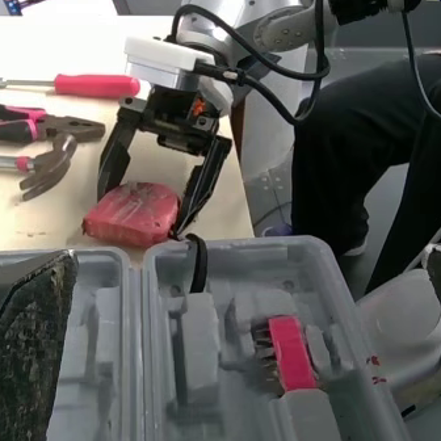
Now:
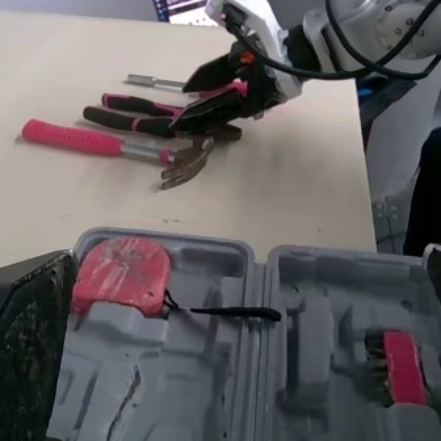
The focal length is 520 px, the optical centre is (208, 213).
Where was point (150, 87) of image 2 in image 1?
[1, 89]
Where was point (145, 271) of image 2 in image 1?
hidden
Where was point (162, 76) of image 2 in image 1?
[13, 76]
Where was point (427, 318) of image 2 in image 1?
[308, 296]
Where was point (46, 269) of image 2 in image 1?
on the gripper
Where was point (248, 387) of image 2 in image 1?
[134, 407]
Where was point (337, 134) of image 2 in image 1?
hidden
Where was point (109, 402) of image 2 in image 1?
out of view
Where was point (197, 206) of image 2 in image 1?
[64, 214]
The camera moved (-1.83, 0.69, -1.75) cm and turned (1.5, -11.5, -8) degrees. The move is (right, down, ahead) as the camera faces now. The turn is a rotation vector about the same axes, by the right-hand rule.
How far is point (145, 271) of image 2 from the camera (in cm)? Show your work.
In image 1: hidden, so can't triangulate
Depth ~ 31.5 cm
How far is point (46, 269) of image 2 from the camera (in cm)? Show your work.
In image 1: it moves with the camera, so can't triangulate
Depth ~ 8.5 cm
